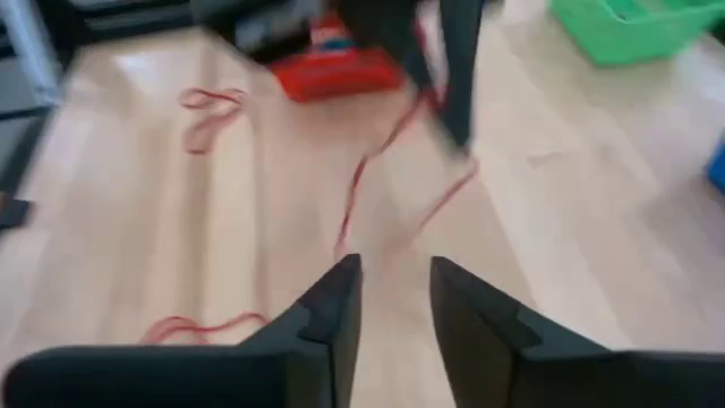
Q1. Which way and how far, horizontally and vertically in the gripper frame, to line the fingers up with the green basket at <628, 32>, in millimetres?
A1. 233 mm right, then 88 mm up

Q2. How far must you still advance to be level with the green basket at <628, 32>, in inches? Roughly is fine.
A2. 11 in

